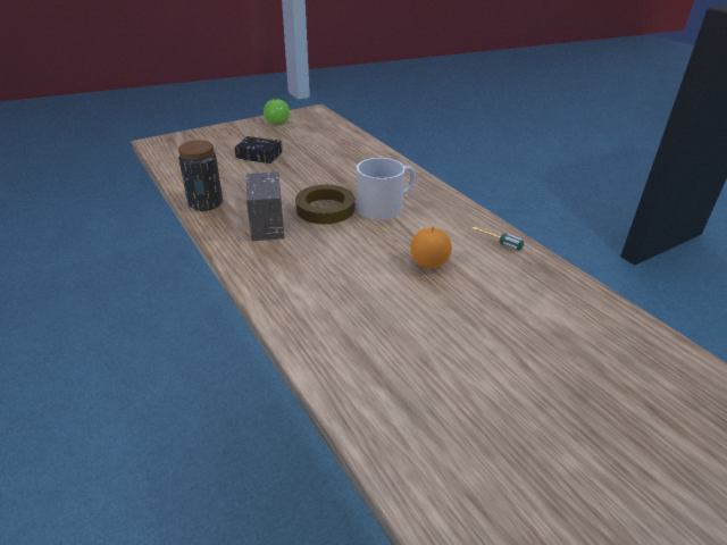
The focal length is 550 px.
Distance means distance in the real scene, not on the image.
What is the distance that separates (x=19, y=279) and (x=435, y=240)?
174.1 centimetres

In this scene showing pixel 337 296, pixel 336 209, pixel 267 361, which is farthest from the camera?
pixel 267 361

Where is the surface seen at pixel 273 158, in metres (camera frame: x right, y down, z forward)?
(-0.203, -0.256, 1.234)

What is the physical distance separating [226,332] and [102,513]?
2.094 feet

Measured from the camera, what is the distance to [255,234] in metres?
0.968

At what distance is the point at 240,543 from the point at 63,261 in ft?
4.486

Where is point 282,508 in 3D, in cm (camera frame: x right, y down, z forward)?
(-19.0, 55.0, 128.4)

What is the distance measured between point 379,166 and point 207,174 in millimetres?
326

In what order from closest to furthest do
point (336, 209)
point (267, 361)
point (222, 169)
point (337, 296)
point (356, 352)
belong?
1. point (356, 352)
2. point (337, 296)
3. point (336, 209)
4. point (222, 169)
5. point (267, 361)

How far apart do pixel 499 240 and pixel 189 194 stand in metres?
0.580

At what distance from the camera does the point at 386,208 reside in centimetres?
102.7

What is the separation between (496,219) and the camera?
1.046 m

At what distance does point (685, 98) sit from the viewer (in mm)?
1736

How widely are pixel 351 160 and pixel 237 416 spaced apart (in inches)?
29.91

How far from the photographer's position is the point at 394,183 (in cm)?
100.3

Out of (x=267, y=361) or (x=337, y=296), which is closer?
(x=337, y=296)

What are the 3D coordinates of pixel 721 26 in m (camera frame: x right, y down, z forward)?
(1.034, -0.710, 1.587)

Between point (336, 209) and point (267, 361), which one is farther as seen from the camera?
point (267, 361)

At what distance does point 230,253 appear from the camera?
94.4 cm

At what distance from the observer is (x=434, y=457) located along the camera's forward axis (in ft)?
2.043

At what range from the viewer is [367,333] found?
78.7 centimetres

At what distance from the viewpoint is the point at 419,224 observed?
102.9 cm
